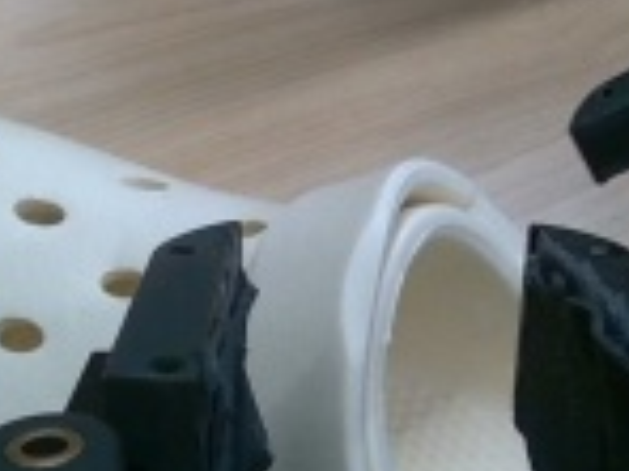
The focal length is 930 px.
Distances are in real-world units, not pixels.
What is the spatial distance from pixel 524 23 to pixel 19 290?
0.705 ft

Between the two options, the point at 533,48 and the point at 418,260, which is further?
the point at 533,48

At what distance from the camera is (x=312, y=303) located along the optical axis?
0.14 meters

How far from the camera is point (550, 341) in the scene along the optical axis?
0.319ft

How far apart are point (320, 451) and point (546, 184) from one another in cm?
18.4

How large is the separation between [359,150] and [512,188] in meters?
0.05

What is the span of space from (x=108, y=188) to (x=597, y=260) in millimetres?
124

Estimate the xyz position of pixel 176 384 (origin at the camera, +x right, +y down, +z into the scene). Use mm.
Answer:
(-11, 12, 76)

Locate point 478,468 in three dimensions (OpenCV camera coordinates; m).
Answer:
(0.032, 0.046, 0.181)

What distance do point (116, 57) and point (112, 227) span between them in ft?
0.34

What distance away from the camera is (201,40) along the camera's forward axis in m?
0.29

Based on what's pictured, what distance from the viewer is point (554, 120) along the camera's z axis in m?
0.31

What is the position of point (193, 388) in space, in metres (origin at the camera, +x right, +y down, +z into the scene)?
(-0.010, 0.013, 0.076)

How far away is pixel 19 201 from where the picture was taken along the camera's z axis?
0.19 m

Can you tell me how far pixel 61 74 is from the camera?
10.70 inches

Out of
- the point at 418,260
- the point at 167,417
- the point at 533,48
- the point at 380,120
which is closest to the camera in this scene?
the point at 167,417

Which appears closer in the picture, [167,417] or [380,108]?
[167,417]

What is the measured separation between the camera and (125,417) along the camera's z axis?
0.249 feet

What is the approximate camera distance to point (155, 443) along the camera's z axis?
0.249 ft

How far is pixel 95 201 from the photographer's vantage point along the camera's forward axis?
19.3cm

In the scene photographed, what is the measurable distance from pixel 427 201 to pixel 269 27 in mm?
157

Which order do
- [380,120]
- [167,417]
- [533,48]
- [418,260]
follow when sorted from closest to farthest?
[167,417] → [418,260] → [380,120] → [533,48]
